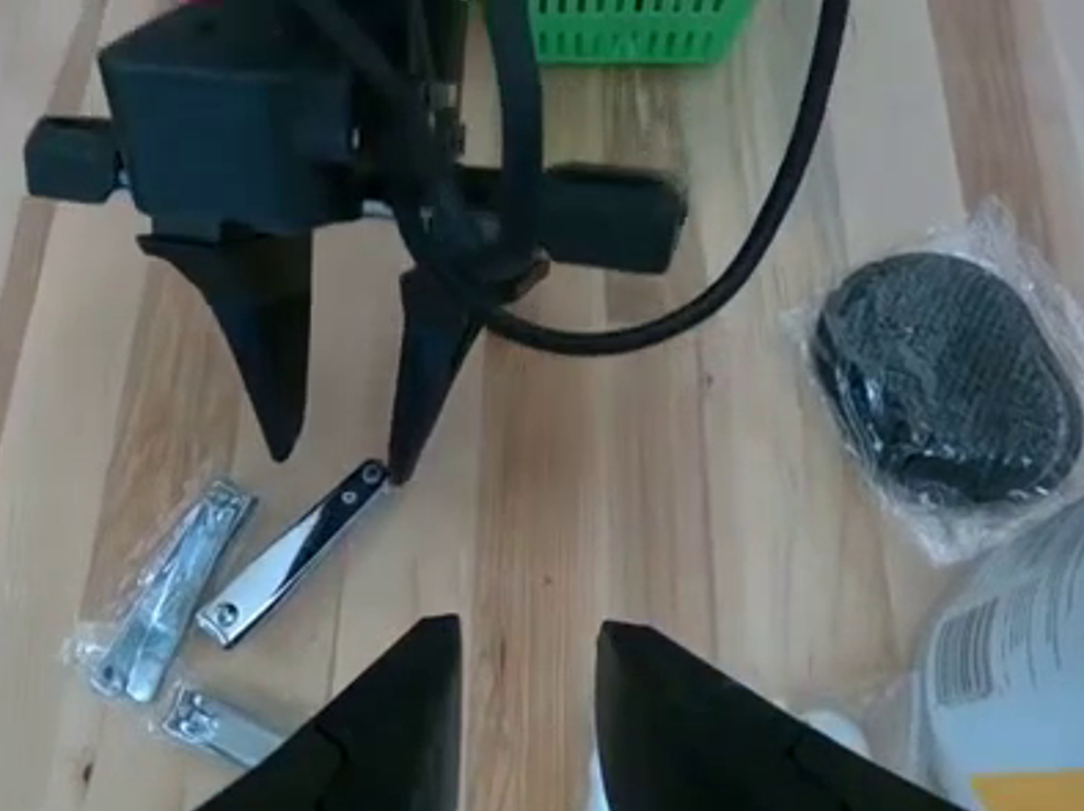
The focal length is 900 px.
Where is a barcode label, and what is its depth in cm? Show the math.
Position in the image: (967, 633)
Opposite edges: (963, 703), (966, 612)
Apparent size = √((966 - 963)² + (703 - 612)²) = 91 px
True size ≈ 2.4 cm
Depth = focal length · true size / apparent size = 900 · 2.4 / 91 = 23.7 cm
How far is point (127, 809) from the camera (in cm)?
27.9
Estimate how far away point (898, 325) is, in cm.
30.0
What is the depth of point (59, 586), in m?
0.31
